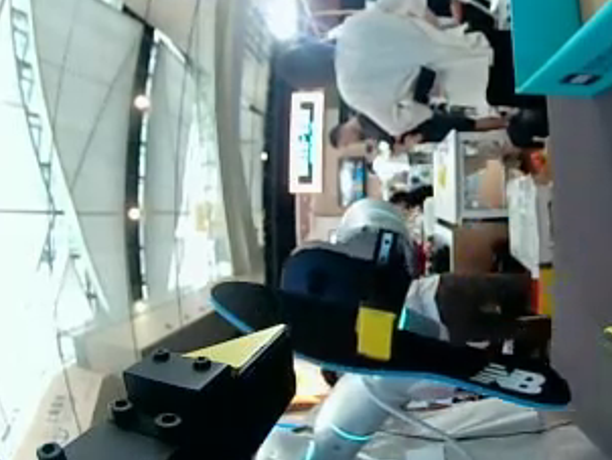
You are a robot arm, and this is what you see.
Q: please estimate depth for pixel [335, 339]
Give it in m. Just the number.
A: 0.29
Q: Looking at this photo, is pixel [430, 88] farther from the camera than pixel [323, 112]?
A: No.
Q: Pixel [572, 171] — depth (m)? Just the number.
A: 0.69
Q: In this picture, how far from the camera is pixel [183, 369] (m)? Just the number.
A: 0.09
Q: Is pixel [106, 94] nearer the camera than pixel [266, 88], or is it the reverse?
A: pixel [106, 94]
